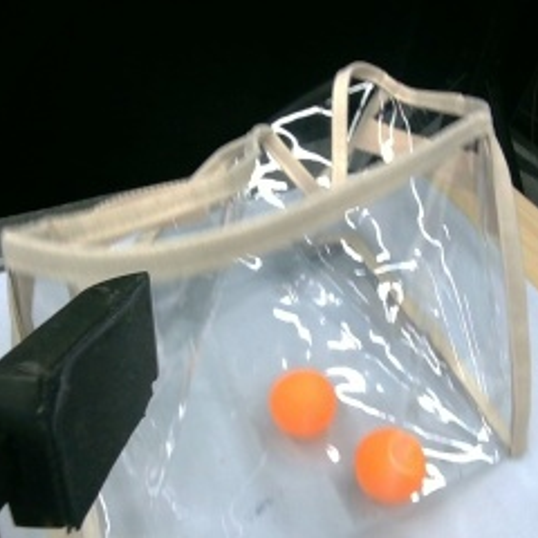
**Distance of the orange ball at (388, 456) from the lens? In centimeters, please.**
26.3

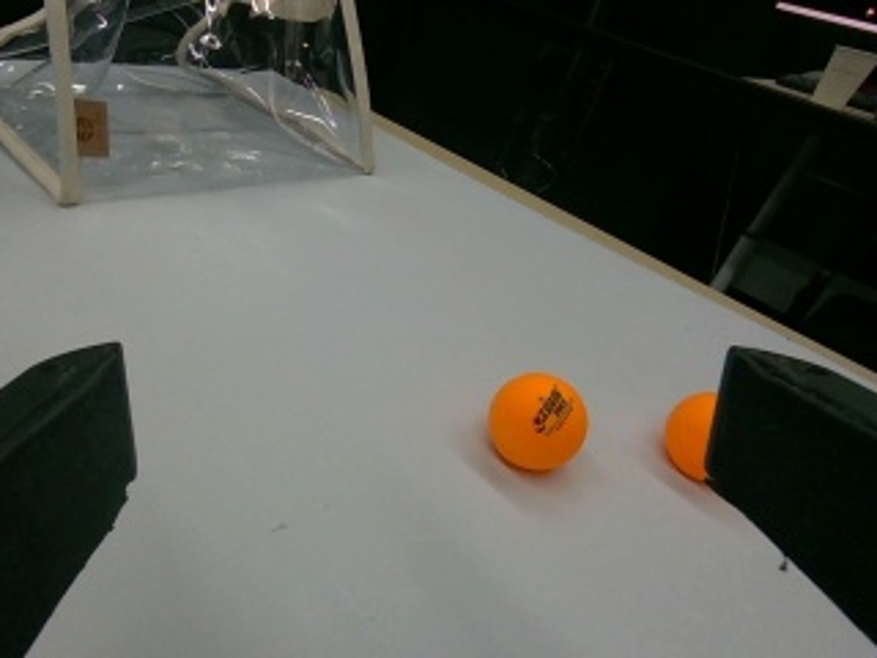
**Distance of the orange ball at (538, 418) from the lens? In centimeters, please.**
23.1

